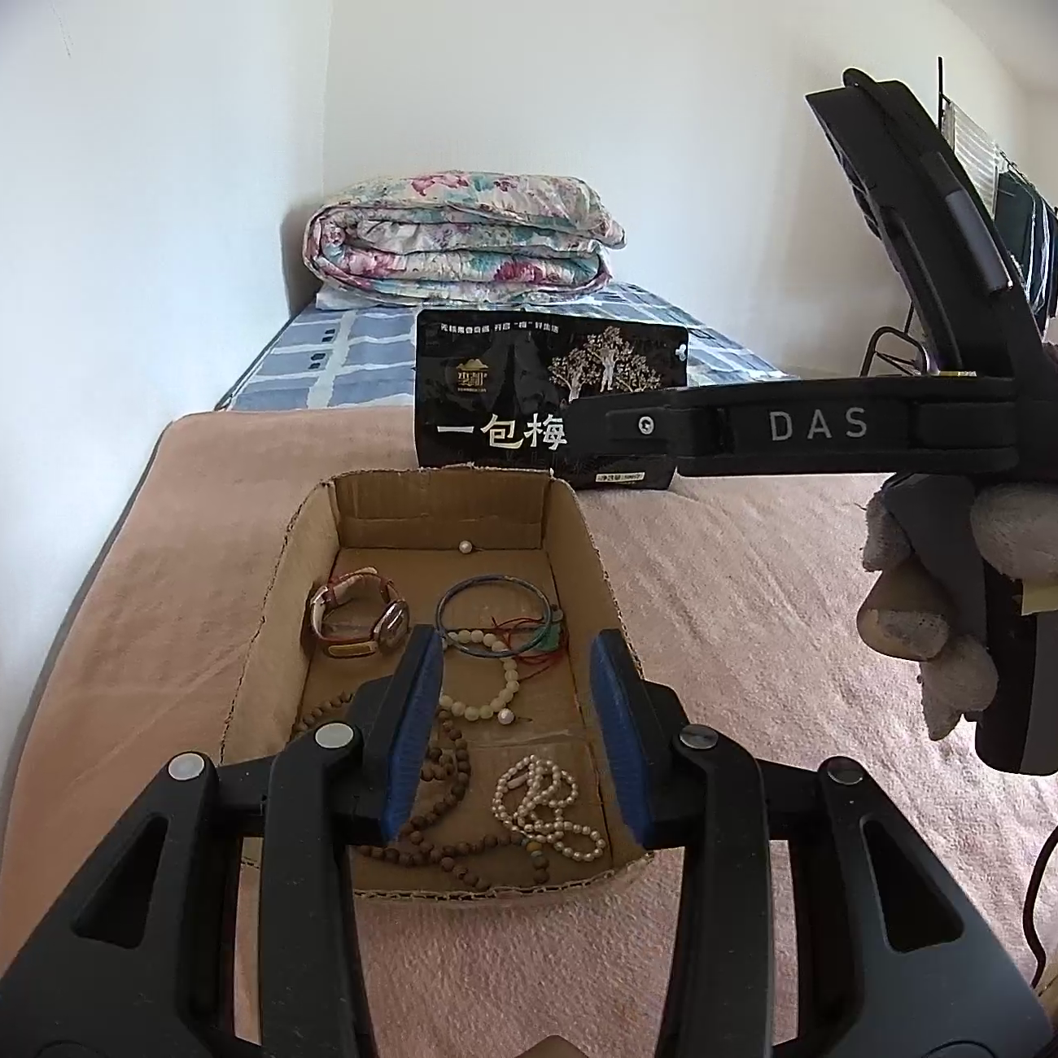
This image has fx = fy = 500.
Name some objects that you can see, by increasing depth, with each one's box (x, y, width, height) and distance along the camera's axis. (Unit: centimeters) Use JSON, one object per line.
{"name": "white pearl necklace", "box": [492, 754, 114, 108], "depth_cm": 20.7}
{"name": "brown wooden bead necklace", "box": [291, 692, 258, 201], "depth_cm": 22.5}
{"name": "white pearl necklace", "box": [439, 630, 81, 95], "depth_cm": 25.4}
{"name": "wristwatch", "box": [309, 566, 100, 92], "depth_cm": 27.5}
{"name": "cardboard box", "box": [222, 467, 425, 433], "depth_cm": 35.6}
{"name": "black snack bag", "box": [414, 310, 274, 179], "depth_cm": 40.4}
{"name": "folded floral quilt", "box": [304, 172, 321, 132], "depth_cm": 99.9}

